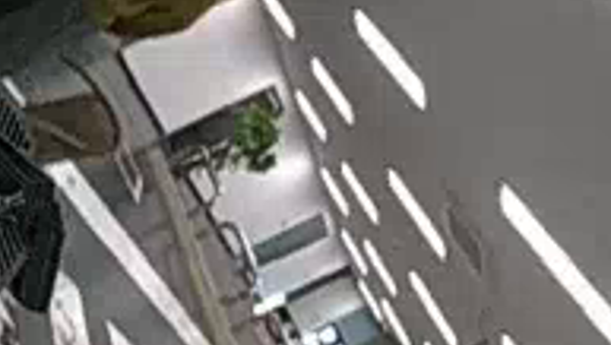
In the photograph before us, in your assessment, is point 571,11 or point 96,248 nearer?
point 571,11

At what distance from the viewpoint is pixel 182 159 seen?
8121mm

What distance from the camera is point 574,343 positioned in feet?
16.817

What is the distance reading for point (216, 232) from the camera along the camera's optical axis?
8220 mm

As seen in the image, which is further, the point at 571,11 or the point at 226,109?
the point at 226,109

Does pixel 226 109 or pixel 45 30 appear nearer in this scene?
pixel 45 30

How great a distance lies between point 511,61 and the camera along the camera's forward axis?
13.352ft

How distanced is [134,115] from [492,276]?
457.1 centimetres

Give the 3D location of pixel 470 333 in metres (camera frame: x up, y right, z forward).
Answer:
(-1.767, 1.774, 7.648)

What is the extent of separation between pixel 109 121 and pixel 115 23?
49.8 cm

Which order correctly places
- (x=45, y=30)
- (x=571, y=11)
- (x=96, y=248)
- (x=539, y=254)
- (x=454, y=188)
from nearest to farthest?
(x=45, y=30)
(x=571, y=11)
(x=96, y=248)
(x=539, y=254)
(x=454, y=188)

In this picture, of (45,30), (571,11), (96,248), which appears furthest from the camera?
(96,248)

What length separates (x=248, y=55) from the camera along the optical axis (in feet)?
26.715

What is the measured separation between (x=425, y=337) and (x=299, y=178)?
238.0cm

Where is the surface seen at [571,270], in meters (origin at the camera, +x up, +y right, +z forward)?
(-0.619, 1.657, 4.452)

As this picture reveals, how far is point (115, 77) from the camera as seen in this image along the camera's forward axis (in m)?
8.310

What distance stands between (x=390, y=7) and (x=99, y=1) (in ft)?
12.857

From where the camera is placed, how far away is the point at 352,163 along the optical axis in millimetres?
8011

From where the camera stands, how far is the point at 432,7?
471.6 cm

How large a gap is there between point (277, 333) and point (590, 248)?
4702 mm

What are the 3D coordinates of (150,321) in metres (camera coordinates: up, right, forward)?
(-1.065, -1.119, 4.836)

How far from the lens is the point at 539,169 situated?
4.358 meters

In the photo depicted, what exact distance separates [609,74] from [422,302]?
5144 millimetres
